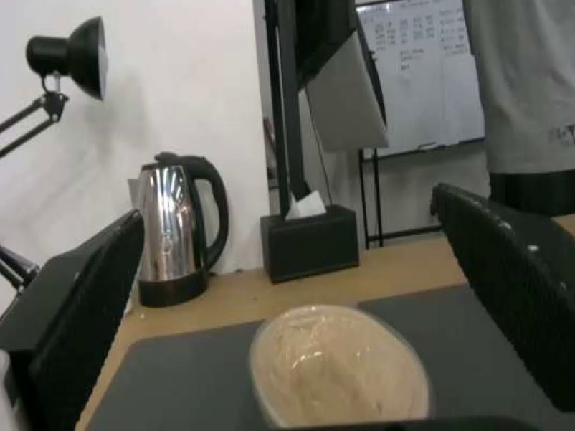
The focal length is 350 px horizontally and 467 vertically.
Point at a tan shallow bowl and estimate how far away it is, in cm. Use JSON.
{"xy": [330, 365], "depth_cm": 37.2}
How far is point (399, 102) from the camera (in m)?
2.63
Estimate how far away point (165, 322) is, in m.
0.64
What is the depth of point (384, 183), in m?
3.12
